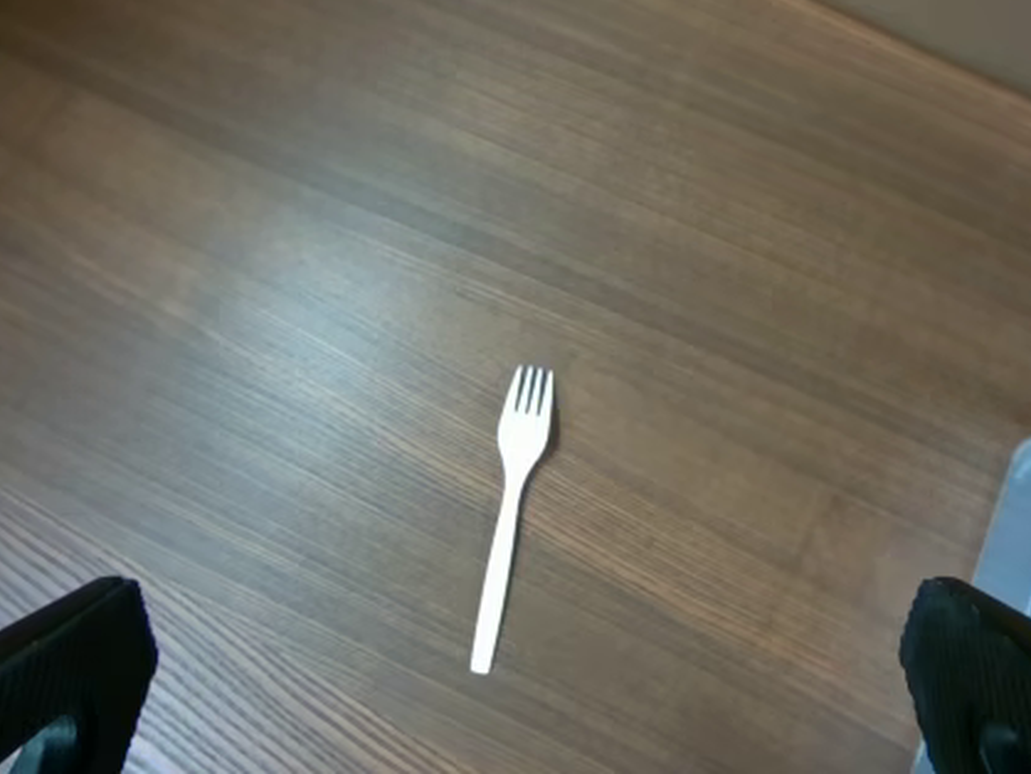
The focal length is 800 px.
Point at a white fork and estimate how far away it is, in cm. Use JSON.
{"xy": [526, 412], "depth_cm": 45.0}
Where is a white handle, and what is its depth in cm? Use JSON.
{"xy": [499, 565], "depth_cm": 43.7}
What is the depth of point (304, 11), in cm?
52.8
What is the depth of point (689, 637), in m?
0.430
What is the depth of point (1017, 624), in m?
0.078
